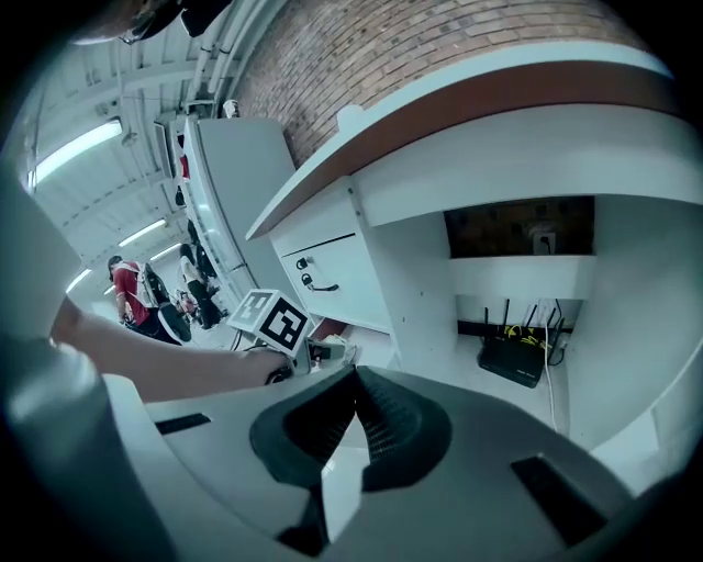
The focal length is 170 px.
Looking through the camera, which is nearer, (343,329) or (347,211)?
(347,211)

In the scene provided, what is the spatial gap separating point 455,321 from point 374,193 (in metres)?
0.70

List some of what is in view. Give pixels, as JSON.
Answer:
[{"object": "router", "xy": [514, 357]}]

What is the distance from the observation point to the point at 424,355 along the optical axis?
0.40 meters

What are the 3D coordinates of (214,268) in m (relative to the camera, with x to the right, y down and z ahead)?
(-1.021, -0.092, 1.017)

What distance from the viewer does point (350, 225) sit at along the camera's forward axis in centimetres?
23.1

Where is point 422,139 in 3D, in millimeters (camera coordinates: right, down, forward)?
(68, -138, 126)

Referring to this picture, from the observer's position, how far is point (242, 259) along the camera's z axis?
2.344 ft

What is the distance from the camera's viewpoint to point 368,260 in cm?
24.5

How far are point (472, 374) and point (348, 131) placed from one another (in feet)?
2.64

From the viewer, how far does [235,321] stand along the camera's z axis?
0.17 m

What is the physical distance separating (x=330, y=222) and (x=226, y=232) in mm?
699

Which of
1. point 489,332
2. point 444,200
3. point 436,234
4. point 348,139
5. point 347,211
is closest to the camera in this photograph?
point 348,139

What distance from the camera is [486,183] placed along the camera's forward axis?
0.367ft

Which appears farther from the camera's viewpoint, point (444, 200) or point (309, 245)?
point (309, 245)

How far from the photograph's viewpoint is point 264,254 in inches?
31.30

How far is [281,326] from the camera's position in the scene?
167mm

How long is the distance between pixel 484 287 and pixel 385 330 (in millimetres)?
457
